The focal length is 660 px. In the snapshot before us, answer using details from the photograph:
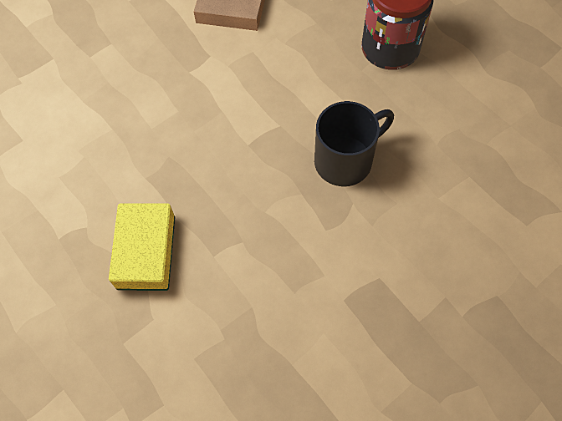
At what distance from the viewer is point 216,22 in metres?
1.009

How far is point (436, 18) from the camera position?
1011mm

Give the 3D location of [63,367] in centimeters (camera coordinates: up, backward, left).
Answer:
(-19.5, -80.4, 26.9)

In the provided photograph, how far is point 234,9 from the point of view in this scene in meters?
0.993

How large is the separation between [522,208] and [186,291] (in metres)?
0.456

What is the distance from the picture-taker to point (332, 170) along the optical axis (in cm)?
86.4

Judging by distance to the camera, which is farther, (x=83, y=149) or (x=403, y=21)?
(x=83, y=149)

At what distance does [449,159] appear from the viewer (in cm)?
91.1

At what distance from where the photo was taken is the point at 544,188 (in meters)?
0.891

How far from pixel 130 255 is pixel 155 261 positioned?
33 millimetres

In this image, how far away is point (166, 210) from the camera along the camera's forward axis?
0.844 metres

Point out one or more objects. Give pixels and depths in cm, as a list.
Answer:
- mug (348, 137): 92.5 cm
- sponge (142, 247): 82.4 cm

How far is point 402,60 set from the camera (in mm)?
950

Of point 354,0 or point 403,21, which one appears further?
point 354,0

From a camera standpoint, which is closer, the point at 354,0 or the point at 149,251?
the point at 149,251

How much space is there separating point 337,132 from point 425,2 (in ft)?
0.670

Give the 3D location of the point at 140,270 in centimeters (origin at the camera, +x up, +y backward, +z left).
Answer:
(-7.4, -81.1, 17.4)

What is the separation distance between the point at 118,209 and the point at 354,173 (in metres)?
0.312
